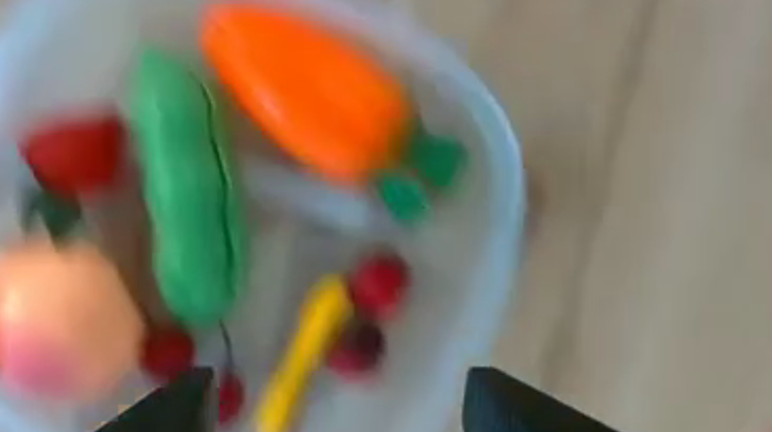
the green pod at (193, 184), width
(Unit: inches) I'd estimate 1.1 in.
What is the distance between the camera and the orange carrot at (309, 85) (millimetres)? That's 199 mm.
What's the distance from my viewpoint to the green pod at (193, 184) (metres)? 0.204 m, roughly.
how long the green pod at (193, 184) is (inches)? Approximately 3.5 in.
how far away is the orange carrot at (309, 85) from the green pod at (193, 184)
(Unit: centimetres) approx 4.5 cm
